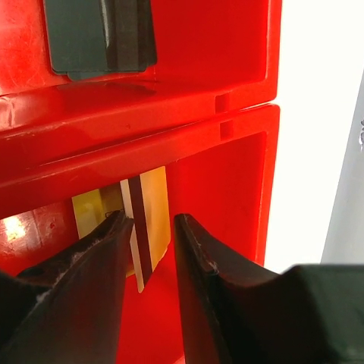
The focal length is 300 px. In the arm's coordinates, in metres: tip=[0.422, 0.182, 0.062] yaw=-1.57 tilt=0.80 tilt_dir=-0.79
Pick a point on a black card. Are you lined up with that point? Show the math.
Black card: at (101, 34)
Where the gripper would land if it went straight down: (147, 214)
Gap right in the picture ≈ -0.005 m
Gap up in the picture ≈ 0.085 m
Picture right, in the arm's axes = (cos(yaw), sin(yaw)) = (cos(-1.57), sin(-1.57)) = (0.001, -1.000)
Picture up, in the arm's axes = (-sin(yaw), cos(yaw)) = (1.000, 0.001)
Move = gap right × picture right + gap up × picture up = -0.005 × (0.001, -1.000) + 0.085 × (1.000, 0.001) = (0.085, 0.005) m
New position = tip + move = (0.422, 0.182) + (0.085, 0.005) = (0.507, 0.187) m
Distance to move = √(0.085² + 0.005²) = 0.085 m
Lined up (within 0.02 m)? 0.085 ≥ 0.02, so no
